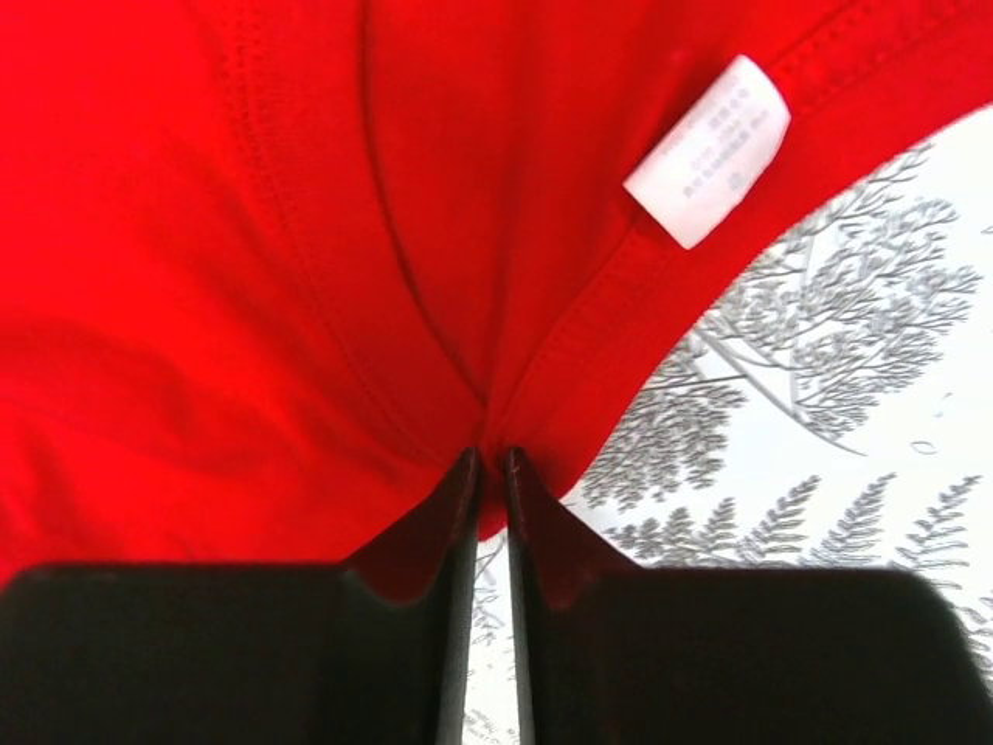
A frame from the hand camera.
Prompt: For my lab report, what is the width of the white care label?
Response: 0.7 inches

